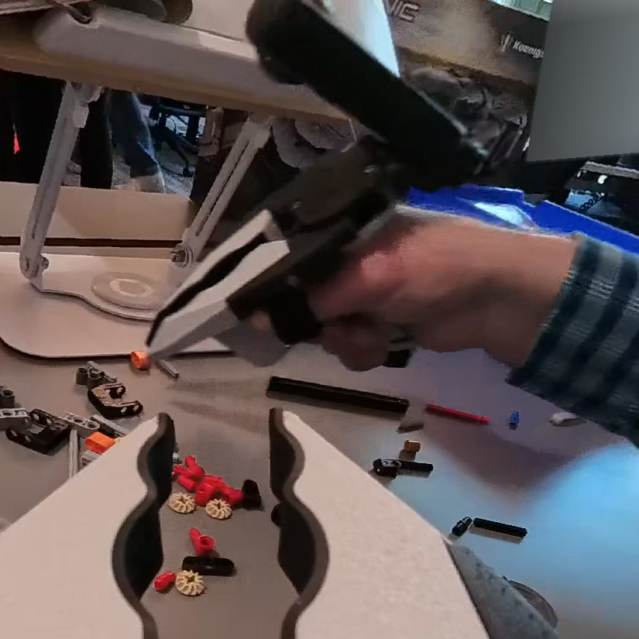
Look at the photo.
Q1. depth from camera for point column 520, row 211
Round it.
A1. around 82 cm

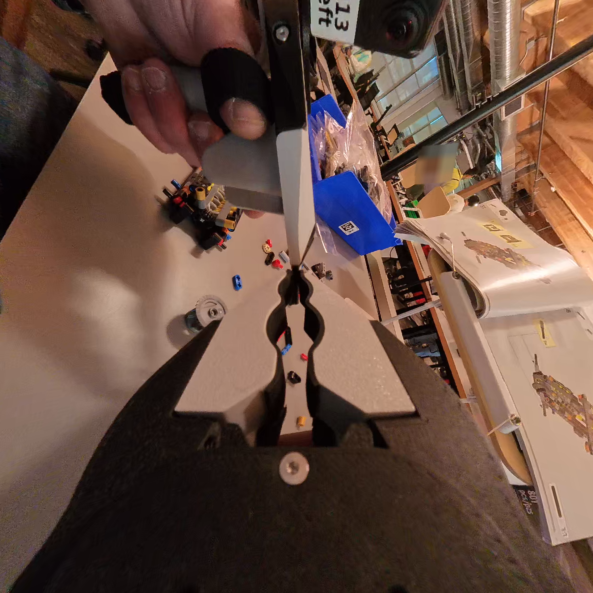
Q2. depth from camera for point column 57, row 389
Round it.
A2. around 13 cm

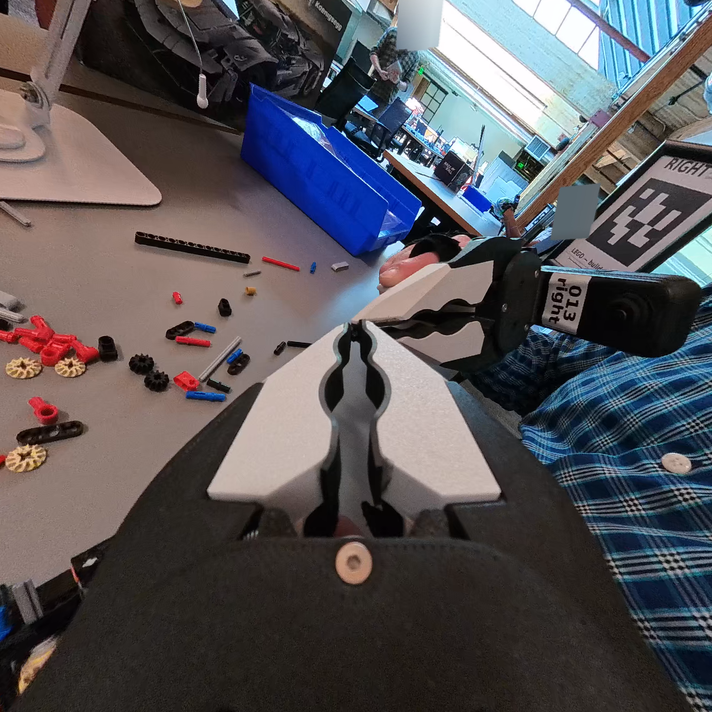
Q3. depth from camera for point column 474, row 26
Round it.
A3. around 477 cm

